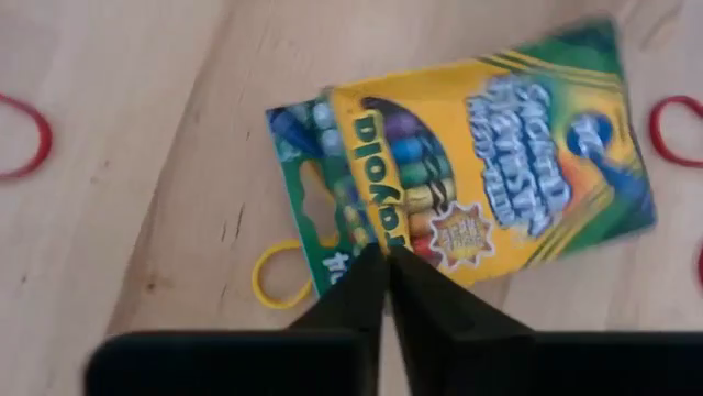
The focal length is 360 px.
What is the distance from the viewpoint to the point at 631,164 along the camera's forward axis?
11.6 centimetres

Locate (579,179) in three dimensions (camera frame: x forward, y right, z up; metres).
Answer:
(0.116, 0.074, 0.007)

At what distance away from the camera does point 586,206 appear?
0.116 m

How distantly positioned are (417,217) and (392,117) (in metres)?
0.032

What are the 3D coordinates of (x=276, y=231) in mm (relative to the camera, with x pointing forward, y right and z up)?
(129, -28, -11)

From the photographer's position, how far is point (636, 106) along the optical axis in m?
0.154

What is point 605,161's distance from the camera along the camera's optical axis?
116 millimetres

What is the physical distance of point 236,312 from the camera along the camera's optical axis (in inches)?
4.96

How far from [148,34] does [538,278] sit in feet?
0.574

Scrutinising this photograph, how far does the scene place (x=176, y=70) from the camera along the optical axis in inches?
5.01

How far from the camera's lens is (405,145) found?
111 mm

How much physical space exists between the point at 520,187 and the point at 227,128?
103mm

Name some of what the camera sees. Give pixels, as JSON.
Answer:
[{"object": "yellow band", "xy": [278, 278]}]

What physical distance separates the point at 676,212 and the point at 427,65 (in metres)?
0.127

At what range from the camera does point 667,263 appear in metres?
0.152
